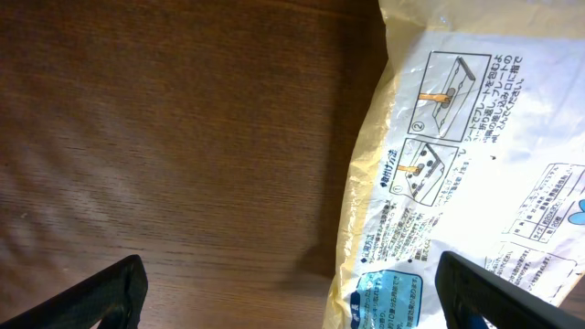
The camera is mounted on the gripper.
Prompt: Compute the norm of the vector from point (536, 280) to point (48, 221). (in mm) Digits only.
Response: 278

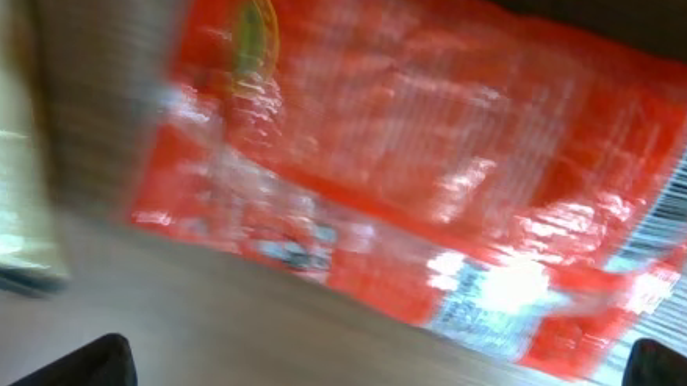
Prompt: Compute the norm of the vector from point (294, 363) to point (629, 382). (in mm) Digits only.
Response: 147

